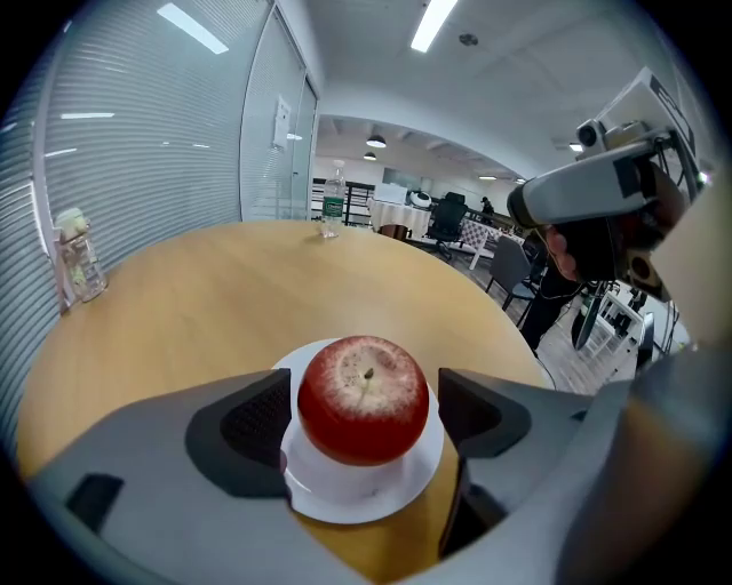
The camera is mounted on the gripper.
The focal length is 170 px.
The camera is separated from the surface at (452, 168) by 3859 mm.
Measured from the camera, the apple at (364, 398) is 78 mm away.
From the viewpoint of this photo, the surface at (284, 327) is 195 mm away.
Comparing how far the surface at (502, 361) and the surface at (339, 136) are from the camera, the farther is the surface at (339, 136).
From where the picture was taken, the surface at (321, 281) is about 296 mm away.
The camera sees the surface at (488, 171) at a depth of 3867 mm.
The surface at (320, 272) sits 321 mm from the camera.
